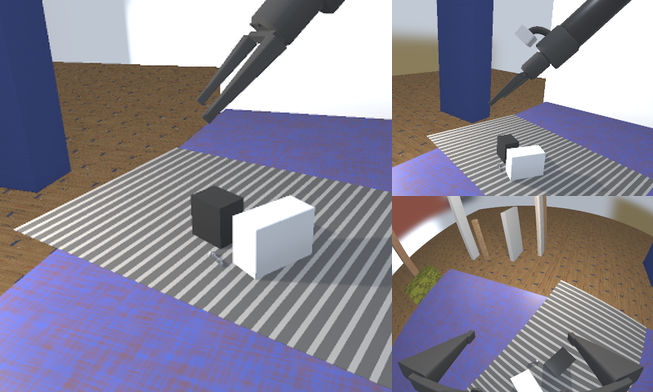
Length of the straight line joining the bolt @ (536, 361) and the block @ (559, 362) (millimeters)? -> 62 millimetres
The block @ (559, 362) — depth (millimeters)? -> 197 millimetres
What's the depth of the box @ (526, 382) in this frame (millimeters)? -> 176 millimetres
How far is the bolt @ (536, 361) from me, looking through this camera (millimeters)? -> 243 millimetres
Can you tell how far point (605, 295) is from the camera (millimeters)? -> 1132 millimetres
